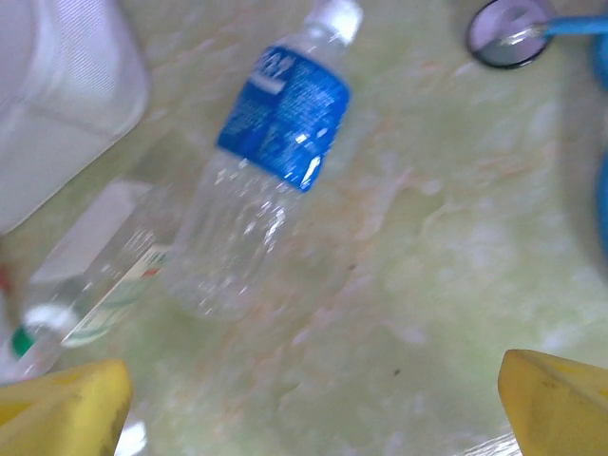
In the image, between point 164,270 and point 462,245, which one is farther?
point 164,270

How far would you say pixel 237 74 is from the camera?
0.947ft

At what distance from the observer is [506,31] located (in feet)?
0.711

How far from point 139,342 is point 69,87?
202 millimetres

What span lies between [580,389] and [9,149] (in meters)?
0.352

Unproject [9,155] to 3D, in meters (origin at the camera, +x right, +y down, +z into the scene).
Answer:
(-0.225, -0.056, 0.278)

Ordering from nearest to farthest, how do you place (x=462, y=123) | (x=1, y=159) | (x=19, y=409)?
(x=19, y=409) < (x=462, y=123) < (x=1, y=159)

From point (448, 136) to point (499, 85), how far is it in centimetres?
4.1

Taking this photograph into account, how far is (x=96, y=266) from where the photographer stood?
245 mm

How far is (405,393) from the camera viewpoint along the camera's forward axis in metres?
0.231

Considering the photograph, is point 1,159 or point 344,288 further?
point 1,159

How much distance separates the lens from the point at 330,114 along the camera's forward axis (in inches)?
8.52

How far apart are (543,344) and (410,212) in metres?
0.106

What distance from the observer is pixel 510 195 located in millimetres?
217

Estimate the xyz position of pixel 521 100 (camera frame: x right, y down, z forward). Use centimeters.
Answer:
(12.8, -7.6, 21.8)

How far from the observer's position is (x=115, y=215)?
0.777 ft

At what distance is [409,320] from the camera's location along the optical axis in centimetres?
23.3

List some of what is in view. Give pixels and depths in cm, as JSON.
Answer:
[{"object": "blue-labelled bottle", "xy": [270, 157], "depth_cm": 20.8}]
